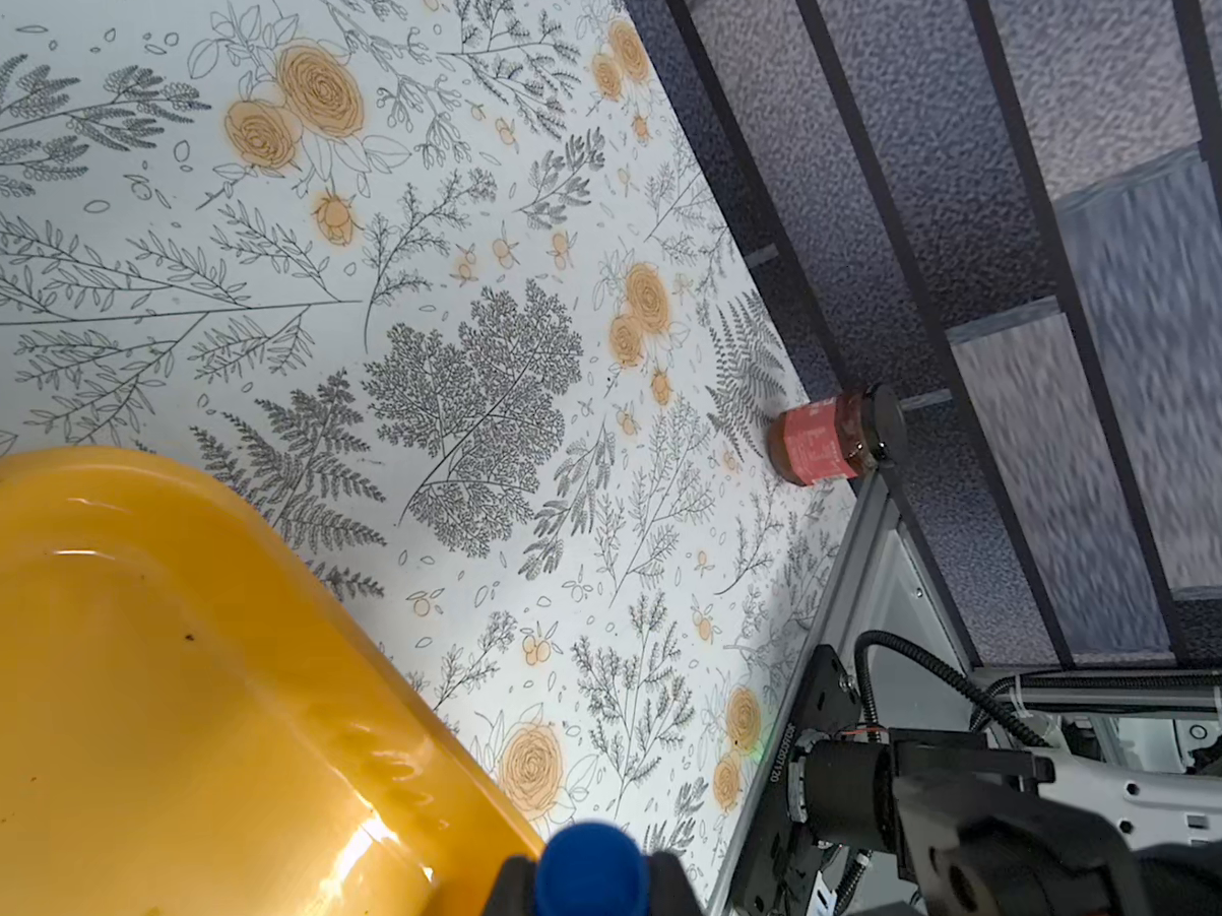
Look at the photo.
<question>If I stand where the camera is, which way do I move my hand to go from the outer tube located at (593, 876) to the red-labelled jar, left or right?</question>
<answer>right</answer>
<question>To centre the red-labelled jar in view, should the wrist camera pan right or left?</question>
<answer>right</answer>
<question>If the camera may only move in a straight line, which of the outer tube or the red-labelled jar is the longer trip to bump?</question>
<answer>the red-labelled jar</answer>
<question>Treating the image as a 2D array with row 0 at the bottom, is the red-labelled jar in a higher-numbered row than the outer tube?</question>
<answer>yes</answer>
